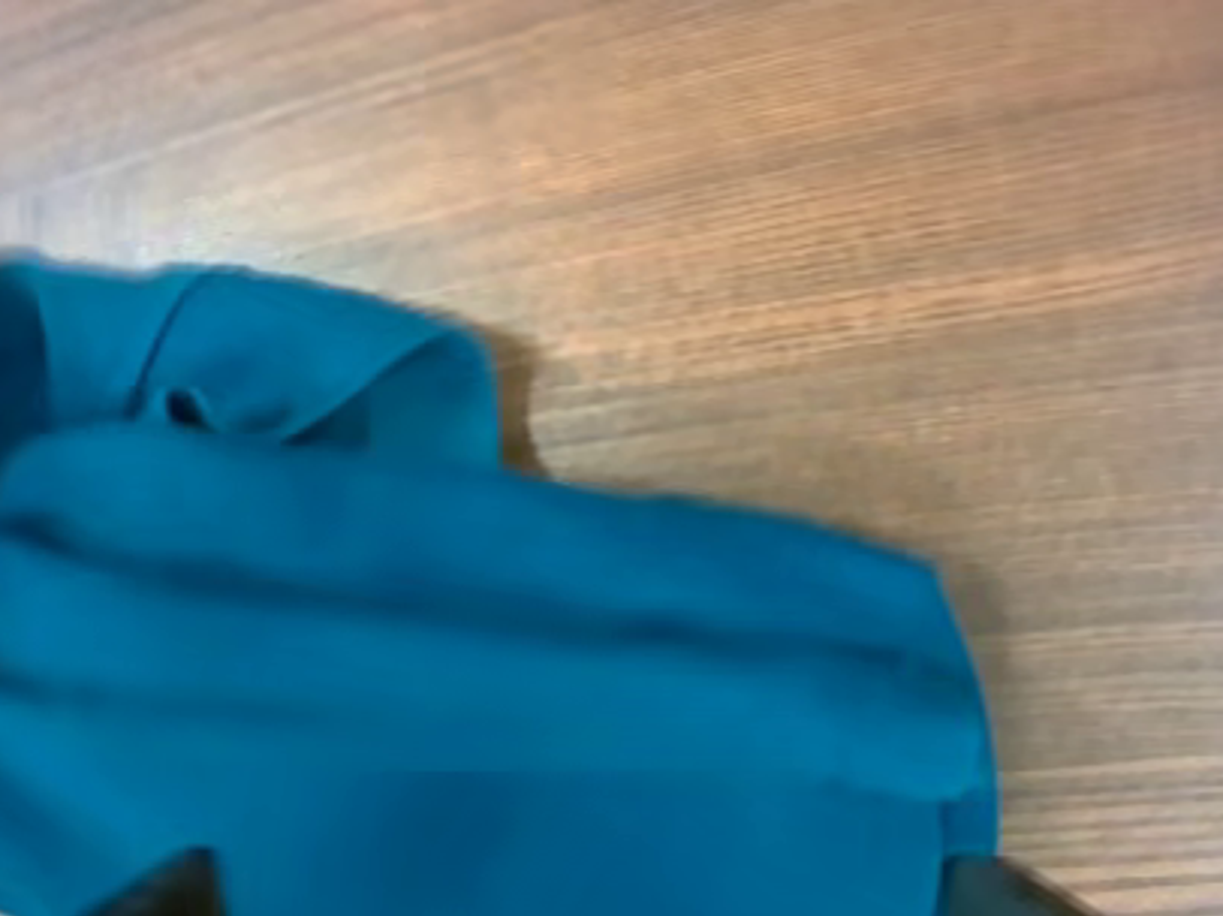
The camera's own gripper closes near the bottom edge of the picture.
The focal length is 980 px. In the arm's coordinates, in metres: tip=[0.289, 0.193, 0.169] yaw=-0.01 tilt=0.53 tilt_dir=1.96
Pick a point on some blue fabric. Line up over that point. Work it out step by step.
Blue fabric: pixel (125, 592)
Spot straight below the gripper: (747, 715)
Error right in the image ≈ -0.178 m
Error up in the image ≈ 0.029 m
Image right, in the arm's axes = (cos(yaw), sin(yaw)) = (cos(-0.01), sin(-0.01)) = (1.000, -0.010)
Image up, in the arm's axes = (-sin(yaw), cos(yaw)) = (0.010, 1.000)
Move = error right × image right + error up × image up = -0.178 × (1.000, -0.010) + 0.029 × (0.010, 1.000) = (-0.178, 0.031) m
New position = tip + move = (0.289, 0.193) + (-0.178, 0.031) = (0.111, 0.224) m
Distance to move = √((-0.178)² + 0.031²) = 0.181 m
Lined up before moving (within 0.02 m)? 0.181 ≥ 0.02, so no
